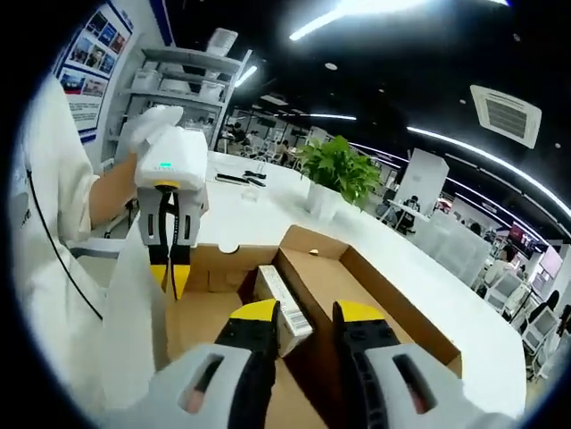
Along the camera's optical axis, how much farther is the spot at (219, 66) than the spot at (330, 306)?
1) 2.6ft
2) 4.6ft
2
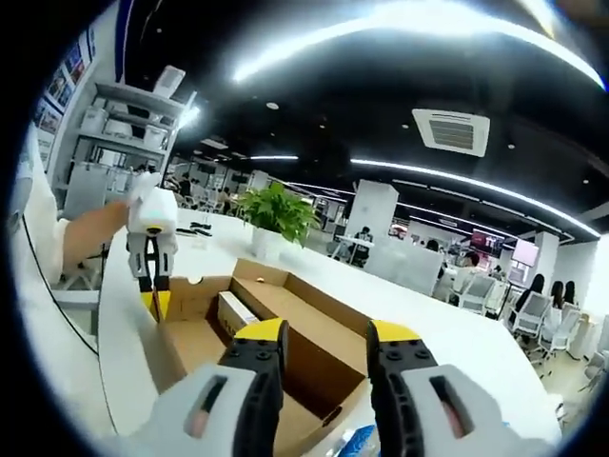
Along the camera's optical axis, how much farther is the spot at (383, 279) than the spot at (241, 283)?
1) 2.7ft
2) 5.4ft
1
